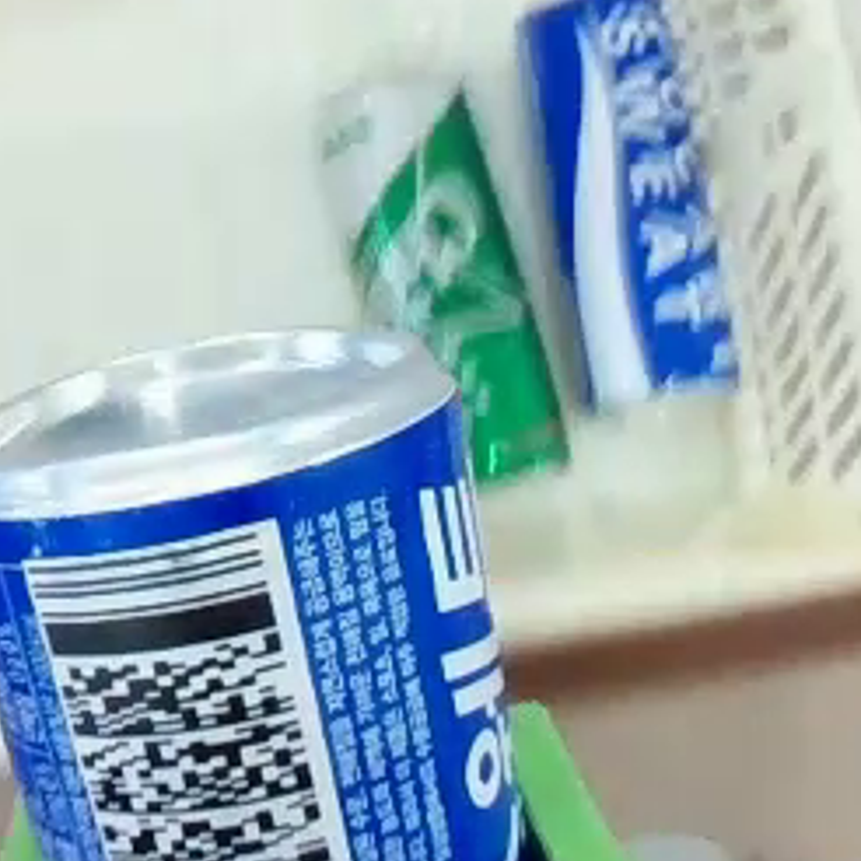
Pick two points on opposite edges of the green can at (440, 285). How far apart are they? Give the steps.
True size: about 13.0 cm
Endpoints: (378, 79), (499, 481)
Apparent size = sqrt((499 - 378)^2 + (481 - 79)^2) = 420 px
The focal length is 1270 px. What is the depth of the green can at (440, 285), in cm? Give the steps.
Distance from the camera = focal length * true size / apparent size = 1270 * 13.0 / 420 = 39.3 cm
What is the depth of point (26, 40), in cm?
44.9
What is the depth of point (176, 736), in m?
0.103
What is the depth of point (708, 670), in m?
0.211
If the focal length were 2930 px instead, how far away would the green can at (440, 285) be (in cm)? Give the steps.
Distance from the camera = focal length * true size / apparent size = 2930 * 13.0 / 420 = 90.7 cm
